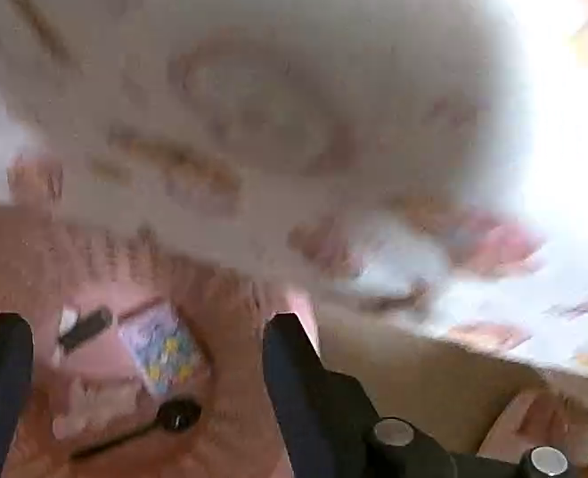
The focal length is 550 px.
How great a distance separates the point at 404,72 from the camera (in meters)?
0.073

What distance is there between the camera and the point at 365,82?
2.93 inches

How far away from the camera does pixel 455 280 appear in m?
0.116

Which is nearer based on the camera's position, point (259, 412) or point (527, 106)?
point (527, 106)

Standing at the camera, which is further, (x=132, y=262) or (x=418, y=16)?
(x=132, y=262)

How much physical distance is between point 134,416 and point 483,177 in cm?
40.9

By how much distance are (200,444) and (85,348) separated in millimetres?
127

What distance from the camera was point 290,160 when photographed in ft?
0.312

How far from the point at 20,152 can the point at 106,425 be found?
313 millimetres

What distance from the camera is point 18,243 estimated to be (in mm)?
347

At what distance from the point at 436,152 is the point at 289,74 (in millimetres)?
25

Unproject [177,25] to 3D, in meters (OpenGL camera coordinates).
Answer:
(-0.016, 0.031, -0.075)

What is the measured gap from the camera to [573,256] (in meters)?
0.088

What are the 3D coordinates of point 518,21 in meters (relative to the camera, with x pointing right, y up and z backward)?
(0.035, 0.030, -0.072)

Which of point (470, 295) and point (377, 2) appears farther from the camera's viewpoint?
point (470, 295)

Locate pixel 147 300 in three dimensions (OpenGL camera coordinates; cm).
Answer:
(-12.2, -5.3, -44.9)

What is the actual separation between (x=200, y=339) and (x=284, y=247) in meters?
0.297

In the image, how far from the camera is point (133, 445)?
16.53 inches

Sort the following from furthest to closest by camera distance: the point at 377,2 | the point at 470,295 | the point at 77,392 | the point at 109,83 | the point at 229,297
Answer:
the point at 77,392 > the point at 229,297 > the point at 470,295 > the point at 109,83 > the point at 377,2

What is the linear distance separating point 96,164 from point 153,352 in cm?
29.7

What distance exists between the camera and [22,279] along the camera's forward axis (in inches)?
15.05

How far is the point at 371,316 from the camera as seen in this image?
0.173m

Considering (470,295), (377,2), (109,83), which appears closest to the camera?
(377,2)
